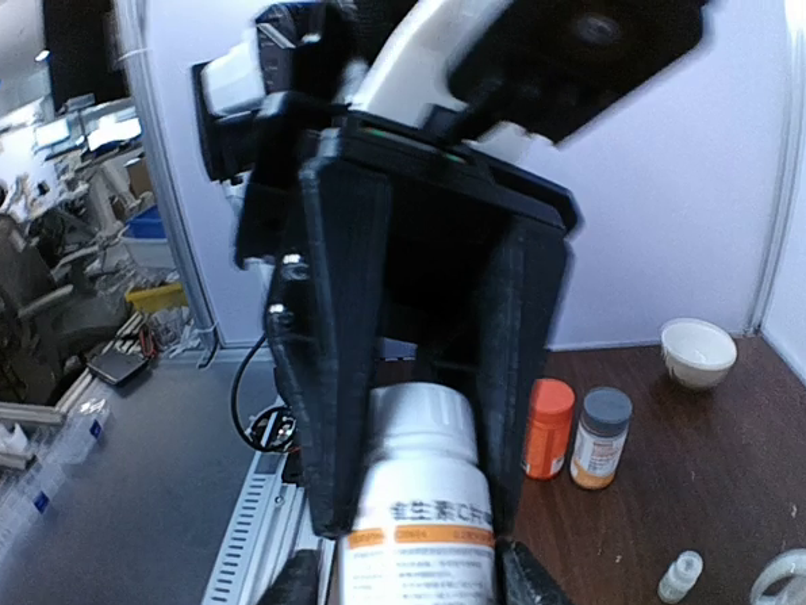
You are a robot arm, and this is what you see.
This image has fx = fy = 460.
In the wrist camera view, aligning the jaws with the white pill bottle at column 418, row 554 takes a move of 1 mm to the right and 19 mm up.
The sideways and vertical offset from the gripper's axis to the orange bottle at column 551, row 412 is 144 mm to the right and 168 mm down.
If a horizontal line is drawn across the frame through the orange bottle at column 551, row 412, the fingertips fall below it.
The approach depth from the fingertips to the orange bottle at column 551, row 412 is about 298 mm.
